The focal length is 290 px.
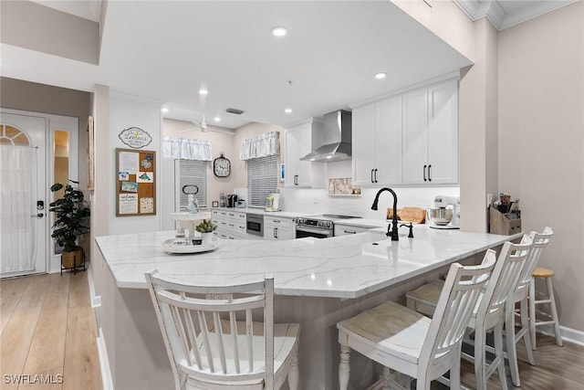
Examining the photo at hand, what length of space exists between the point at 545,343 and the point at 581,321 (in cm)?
37

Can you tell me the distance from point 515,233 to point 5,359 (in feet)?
14.1

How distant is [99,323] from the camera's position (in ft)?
9.11

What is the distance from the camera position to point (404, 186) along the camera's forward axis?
3371 millimetres

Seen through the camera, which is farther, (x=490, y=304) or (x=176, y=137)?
(x=176, y=137)

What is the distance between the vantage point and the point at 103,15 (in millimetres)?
2320

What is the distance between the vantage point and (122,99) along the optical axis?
11.5ft

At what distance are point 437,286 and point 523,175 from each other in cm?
164

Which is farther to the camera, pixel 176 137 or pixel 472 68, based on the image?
pixel 176 137

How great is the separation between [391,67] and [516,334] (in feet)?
7.91

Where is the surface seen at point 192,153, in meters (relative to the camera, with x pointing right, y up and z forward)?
(-2.12, 0.87, 6.10)

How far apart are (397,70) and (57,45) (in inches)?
125

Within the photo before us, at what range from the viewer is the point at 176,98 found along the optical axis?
12.0 feet

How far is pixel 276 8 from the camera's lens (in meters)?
1.89

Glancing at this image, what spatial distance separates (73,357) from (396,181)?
345cm

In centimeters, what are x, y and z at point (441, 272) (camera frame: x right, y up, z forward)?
(117, -61, 226)

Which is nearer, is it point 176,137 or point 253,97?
point 253,97

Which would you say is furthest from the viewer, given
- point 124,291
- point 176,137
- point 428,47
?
point 176,137

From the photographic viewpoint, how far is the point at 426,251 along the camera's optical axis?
1809mm

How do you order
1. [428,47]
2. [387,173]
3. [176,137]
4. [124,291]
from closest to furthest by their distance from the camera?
1. [124,291]
2. [428,47]
3. [387,173]
4. [176,137]

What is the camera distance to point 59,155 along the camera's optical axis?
4.62m

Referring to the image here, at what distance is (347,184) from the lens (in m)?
4.42

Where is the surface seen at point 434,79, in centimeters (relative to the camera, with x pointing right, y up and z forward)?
(148, 120, 299)
